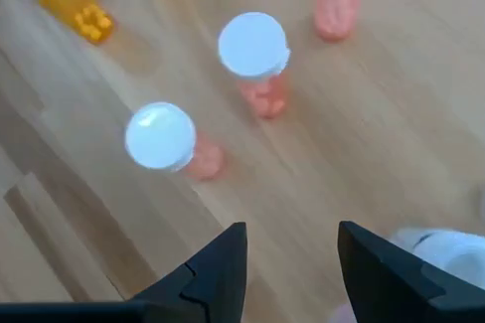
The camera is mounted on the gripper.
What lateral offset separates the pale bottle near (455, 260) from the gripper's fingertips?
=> Right by 5.3 centimeters
